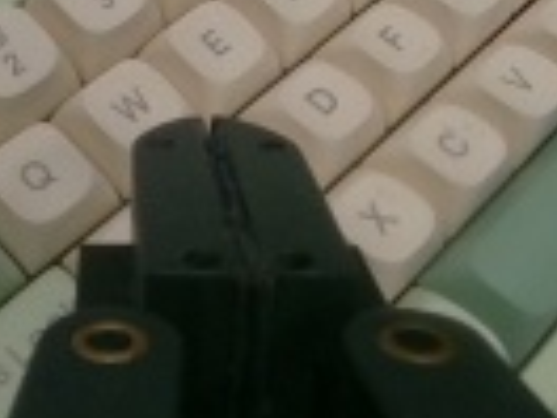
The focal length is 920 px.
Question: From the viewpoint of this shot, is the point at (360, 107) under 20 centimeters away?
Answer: Yep.

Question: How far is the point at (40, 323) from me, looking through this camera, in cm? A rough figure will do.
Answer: 12 centimeters.

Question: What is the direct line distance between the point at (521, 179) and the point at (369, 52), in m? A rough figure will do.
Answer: 0.03 meters.

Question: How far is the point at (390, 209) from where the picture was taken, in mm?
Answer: 141 millimeters.

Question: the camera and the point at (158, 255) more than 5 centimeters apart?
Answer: Yep.

